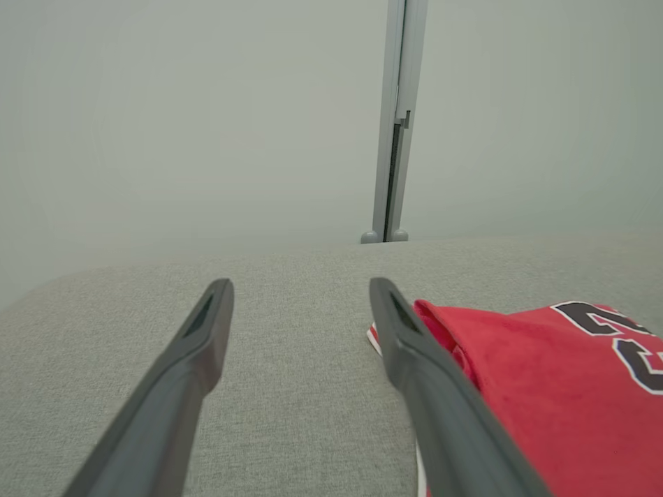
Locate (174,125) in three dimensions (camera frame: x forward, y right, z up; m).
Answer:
(0.674, -0.315, 0.247)

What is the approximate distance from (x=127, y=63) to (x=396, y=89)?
0.52 m

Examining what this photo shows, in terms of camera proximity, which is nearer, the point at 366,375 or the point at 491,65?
the point at 366,375

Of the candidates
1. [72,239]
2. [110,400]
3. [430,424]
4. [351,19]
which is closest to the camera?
[430,424]

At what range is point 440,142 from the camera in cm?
76.4

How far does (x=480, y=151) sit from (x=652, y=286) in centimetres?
48.1

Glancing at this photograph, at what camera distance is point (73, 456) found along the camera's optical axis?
0.656 ft

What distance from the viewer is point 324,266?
1.415 feet

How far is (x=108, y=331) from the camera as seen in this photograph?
1.024 ft

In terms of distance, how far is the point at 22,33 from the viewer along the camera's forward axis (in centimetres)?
56.3

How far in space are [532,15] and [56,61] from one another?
901 millimetres

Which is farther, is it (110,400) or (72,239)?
(72,239)

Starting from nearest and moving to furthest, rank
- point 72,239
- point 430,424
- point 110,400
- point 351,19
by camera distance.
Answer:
1. point 430,424
2. point 110,400
3. point 351,19
4. point 72,239

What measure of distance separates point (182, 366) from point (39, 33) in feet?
2.66

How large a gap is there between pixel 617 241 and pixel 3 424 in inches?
28.64

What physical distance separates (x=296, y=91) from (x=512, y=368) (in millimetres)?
629

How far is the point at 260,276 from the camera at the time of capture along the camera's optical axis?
0.41m

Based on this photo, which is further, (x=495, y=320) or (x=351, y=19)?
(x=351, y=19)

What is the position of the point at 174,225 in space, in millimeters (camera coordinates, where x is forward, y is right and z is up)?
(765, -360, 53)

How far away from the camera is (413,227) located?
2.801ft

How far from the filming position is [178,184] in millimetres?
726

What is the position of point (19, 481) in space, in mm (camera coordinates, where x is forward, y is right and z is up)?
(185, -195, -146)

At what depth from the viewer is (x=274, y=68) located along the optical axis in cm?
65.6
